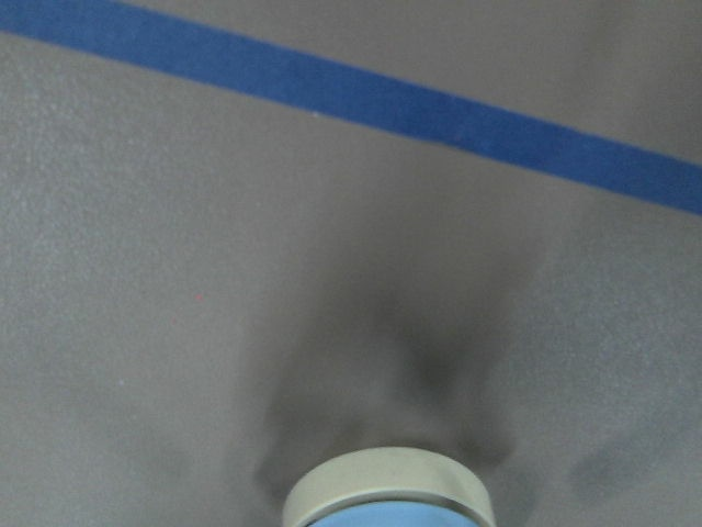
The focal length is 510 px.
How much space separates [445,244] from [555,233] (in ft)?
0.090

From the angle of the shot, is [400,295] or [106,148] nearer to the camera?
[106,148]

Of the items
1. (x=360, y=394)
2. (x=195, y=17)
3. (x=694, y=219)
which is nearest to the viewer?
(x=195, y=17)

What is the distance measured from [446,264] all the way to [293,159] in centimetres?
4.7

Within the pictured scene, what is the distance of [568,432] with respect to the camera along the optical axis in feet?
0.537

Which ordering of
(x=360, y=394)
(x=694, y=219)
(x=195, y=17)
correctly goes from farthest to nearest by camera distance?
(x=360, y=394) > (x=694, y=219) > (x=195, y=17)

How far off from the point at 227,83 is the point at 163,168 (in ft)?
0.083

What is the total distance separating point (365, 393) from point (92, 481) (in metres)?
0.101

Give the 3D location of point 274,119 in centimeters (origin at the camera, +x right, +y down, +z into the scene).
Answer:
(-1.7, -3.2, 11.3)

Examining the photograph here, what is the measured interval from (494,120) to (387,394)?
0.085 m

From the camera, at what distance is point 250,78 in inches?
4.26

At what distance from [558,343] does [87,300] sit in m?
0.131

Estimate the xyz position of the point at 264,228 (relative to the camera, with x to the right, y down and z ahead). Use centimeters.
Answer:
(-2.1, -0.9, 12.6)

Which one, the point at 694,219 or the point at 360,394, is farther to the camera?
the point at 360,394

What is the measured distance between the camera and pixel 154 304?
0.449ft

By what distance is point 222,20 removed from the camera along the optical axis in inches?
4.04

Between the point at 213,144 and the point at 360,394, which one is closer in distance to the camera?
the point at 213,144

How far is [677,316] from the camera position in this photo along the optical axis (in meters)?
0.141

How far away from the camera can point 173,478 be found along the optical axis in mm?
172

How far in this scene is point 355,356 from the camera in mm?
147

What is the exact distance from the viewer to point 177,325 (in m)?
0.140

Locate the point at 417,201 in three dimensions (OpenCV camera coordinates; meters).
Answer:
(0.016, -0.015, 0.123)

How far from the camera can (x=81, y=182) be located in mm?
119
